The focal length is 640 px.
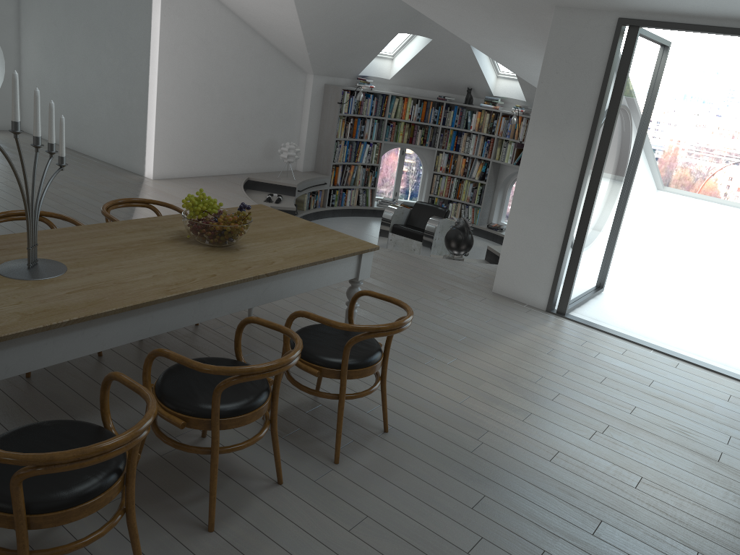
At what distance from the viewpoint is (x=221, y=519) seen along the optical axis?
8.49ft

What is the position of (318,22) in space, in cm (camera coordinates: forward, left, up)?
(785, 63, 289)

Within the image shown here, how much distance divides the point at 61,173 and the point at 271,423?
611 centimetres

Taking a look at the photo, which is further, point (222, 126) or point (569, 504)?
point (222, 126)

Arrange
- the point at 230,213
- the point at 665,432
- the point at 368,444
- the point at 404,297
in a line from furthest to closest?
the point at 404,297 > the point at 665,432 > the point at 230,213 > the point at 368,444

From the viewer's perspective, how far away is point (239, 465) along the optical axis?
293cm

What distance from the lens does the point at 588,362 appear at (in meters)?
4.63

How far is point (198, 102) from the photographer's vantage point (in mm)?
8237

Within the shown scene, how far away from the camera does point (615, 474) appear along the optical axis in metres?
3.31

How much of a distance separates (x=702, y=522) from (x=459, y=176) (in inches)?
314

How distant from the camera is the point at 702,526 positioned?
301 cm

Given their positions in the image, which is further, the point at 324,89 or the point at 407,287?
the point at 324,89

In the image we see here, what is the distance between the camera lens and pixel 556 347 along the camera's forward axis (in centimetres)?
480

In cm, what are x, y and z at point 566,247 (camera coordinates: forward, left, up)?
(534, -163, 9)

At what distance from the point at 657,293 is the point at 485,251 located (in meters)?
3.48

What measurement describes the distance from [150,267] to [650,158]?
6.41 m

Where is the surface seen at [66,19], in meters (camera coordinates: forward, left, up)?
(8.64, 4.10, 3.22)

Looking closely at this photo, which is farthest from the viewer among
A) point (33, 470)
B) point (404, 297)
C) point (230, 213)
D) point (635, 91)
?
point (635, 91)

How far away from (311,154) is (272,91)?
4.08 feet

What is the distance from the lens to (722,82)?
64.1 ft

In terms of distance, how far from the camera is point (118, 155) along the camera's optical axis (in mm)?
8387

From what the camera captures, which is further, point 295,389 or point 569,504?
point 295,389

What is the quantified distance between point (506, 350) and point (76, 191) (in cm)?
498
